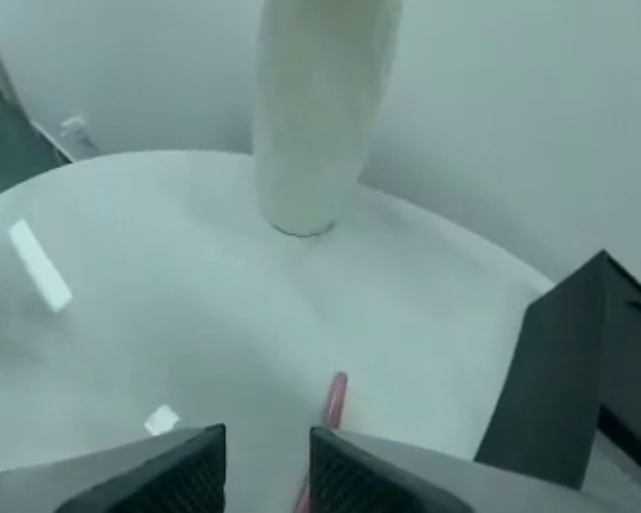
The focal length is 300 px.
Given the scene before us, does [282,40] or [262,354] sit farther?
[262,354]

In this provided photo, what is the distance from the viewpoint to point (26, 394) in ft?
0.392

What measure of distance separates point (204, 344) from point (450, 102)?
26.0cm

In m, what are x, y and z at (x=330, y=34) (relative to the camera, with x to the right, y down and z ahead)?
(0.007, -0.096, 0.118)

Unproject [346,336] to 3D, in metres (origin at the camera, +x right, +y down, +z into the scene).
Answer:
(0.017, 0.050, 0.187)

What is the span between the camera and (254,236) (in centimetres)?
22.2

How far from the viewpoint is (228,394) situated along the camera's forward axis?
0.499 ft

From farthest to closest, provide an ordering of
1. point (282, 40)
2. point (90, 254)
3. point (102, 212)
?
1. point (102, 212)
2. point (90, 254)
3. point (282, 40)

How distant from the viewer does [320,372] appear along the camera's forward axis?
0.171 m

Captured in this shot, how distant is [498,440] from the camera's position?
0.476 ft

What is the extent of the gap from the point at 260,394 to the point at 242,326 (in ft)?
0.144

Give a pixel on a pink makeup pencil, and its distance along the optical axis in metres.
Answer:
(332, 400), 0.156 metres

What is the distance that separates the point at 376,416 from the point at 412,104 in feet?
0.805

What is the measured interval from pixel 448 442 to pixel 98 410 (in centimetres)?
20.7

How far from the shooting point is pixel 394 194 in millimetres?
309

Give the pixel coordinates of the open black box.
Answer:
(612, 380)

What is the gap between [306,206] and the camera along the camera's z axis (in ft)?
0.655

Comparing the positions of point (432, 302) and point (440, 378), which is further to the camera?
point (432, 302)

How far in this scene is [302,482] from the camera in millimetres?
132
